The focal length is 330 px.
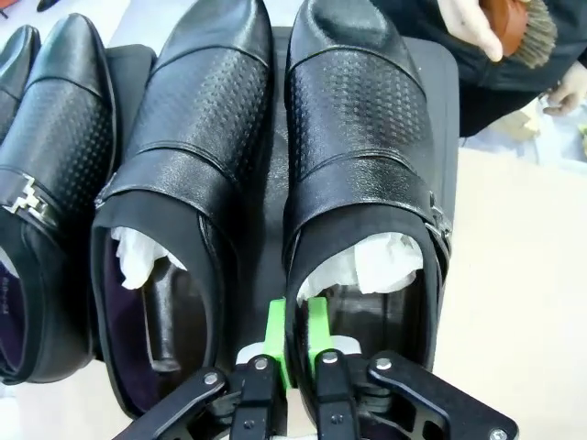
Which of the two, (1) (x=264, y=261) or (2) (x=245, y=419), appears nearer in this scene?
(2) (x=245, y=419)

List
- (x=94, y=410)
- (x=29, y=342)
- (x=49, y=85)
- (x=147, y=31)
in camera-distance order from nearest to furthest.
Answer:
(x=29, y=342), (x=49, y=85), (x=94, y=410), (x=147, y=31)

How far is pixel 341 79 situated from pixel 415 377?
0.455ft

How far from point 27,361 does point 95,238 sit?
0.108 m

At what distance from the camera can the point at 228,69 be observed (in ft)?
0.549

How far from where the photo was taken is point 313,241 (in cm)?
11.3

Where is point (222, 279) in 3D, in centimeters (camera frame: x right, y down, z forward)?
(-3.0, 2.2, 13.5)

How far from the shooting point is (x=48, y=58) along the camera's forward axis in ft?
0.571

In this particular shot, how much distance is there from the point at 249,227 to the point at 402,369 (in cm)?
15.2

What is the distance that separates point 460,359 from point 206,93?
304mm

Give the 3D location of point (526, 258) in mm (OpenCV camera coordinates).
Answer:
(237, 35, 284)

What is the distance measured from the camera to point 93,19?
1.501m

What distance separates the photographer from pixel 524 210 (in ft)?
0.959

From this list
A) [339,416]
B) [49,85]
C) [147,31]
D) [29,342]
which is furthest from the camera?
[147,31]

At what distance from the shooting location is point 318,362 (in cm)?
9.2

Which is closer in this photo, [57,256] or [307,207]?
[307,207]

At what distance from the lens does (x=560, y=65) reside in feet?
1.216

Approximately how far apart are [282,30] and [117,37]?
180.9cm

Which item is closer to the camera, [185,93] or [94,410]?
[185,93]

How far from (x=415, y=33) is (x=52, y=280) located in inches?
19.68

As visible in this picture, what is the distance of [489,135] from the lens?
1236 millimetres

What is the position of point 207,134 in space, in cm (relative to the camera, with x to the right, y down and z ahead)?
(-4.2, -4.4, 15.4)

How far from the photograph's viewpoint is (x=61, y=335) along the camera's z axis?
16.9 centimetres
